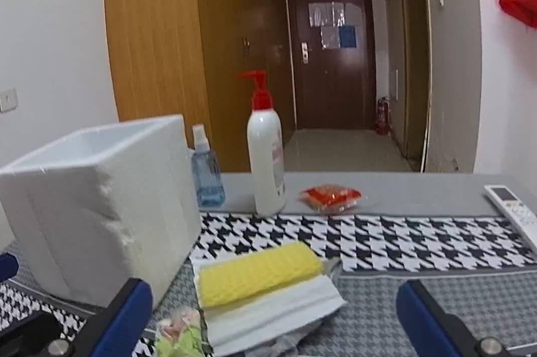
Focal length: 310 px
approx. length of the yellow sponge at pixel column 266, row 270 - 0.114 m
lens-to-white remote at pixel column 534, row 232 distance - 0.294 m
Euclidean distance the white remote at pixel column 534, row 232 to the yellow sponge at pixel column 266, row 270 - 0.349 m
